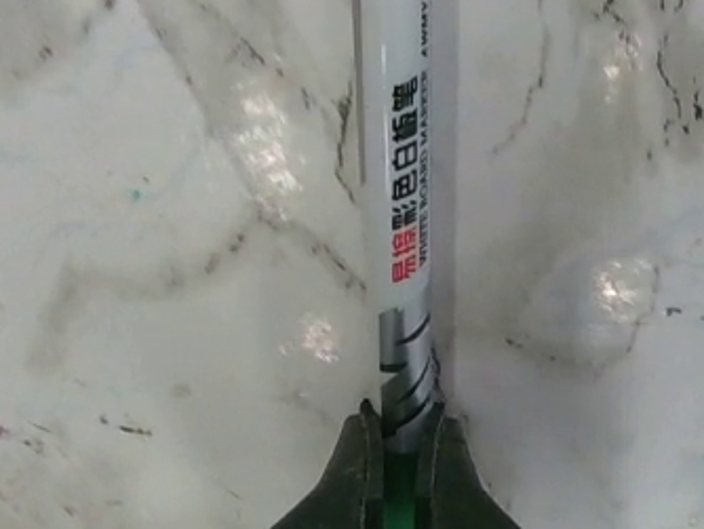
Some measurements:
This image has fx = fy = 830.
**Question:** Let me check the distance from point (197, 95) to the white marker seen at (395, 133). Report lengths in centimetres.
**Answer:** 3.6

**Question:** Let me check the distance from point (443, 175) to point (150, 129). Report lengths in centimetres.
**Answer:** 4.8

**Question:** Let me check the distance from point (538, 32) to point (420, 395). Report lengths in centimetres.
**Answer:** 6.0

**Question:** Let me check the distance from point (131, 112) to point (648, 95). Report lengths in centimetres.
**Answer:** 8.1

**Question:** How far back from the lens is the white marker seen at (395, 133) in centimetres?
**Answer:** 11.8

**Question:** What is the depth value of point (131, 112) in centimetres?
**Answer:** 13.9

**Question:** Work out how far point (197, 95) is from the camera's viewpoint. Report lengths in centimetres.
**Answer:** 13.6

